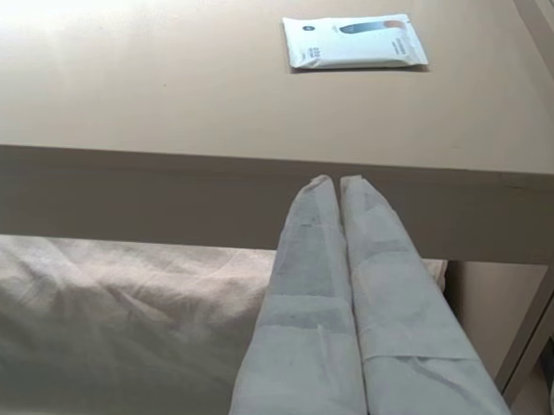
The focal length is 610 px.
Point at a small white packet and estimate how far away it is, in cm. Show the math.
Pixel: (333, 41)
Edges: (286, 44), (418, 40)
Size in pixels = √((418 - 286)² + (44 - 40)²) = 132 px
Actual size ≈ 12.1 cm
Distance from the camera = focal length · actual size / size in pixels = 610 · 12.1 / 132 = 55.9 cm
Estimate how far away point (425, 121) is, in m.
0.477
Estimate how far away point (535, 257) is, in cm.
50.4
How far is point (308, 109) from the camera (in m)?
0.487
